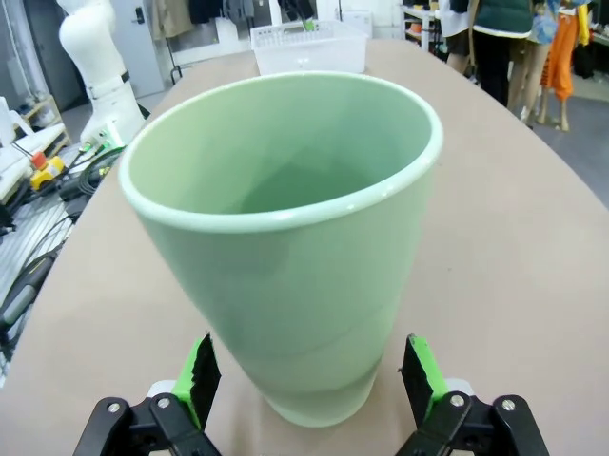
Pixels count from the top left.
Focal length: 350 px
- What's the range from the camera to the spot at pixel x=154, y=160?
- 0.092 m
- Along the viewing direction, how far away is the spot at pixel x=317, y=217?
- 0.061 m
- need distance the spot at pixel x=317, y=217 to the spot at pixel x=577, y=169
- 2.407 m
